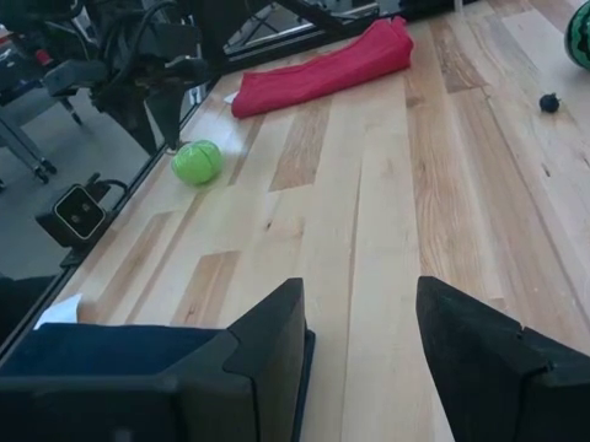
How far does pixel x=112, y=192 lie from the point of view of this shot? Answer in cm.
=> 48.9 cm
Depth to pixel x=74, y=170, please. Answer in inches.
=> 122.7 in
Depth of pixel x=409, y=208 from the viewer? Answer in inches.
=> 11.5 in
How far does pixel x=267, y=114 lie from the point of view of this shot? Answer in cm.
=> 52.3 cm
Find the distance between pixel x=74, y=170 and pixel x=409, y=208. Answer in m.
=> 3.335 m
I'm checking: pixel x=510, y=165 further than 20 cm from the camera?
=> yes
